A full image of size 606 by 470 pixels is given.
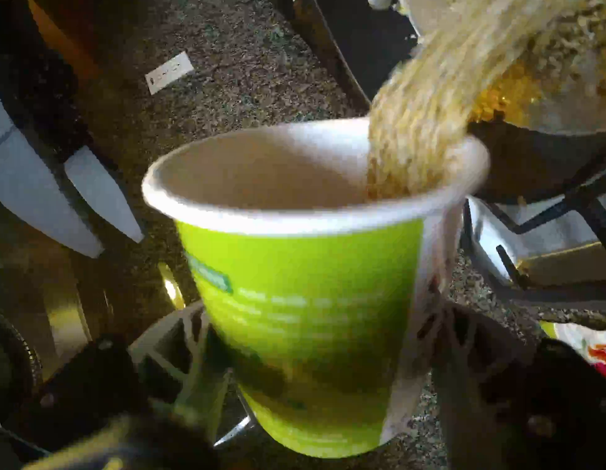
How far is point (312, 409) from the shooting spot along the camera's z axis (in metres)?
0.08

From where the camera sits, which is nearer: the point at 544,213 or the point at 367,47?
the point at 367,47

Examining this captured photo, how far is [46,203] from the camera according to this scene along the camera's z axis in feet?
0.38

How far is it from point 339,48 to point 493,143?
86 millimetres

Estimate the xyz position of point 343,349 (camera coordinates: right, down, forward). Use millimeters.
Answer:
(9, 26, 69)

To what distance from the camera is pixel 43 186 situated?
0.366ft

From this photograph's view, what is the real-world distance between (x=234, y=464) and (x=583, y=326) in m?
0.47

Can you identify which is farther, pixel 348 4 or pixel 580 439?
pixel 348 4

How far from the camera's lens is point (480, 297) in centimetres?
42.6

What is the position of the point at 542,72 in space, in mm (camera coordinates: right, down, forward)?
(84, -57, 86)

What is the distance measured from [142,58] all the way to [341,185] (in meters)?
0.81

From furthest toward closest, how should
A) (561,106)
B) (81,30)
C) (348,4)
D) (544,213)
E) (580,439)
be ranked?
(81,30)
(544,213)
(348,4)
(561,106)
(580,439)

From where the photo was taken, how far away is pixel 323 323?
0.211 ft

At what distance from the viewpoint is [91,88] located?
69.7 cm

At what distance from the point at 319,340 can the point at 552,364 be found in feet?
0.17

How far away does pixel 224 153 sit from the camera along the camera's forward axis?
0.338ft

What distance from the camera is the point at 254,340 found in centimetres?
7.4

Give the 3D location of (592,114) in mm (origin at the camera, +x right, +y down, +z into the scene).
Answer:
(94, -39, 76)

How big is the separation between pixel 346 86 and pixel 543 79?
433 millimetres

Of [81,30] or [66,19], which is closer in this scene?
[66,19]

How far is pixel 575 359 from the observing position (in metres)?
0.06

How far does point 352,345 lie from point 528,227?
259 mm

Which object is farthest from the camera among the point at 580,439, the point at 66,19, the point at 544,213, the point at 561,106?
the point at 66,19
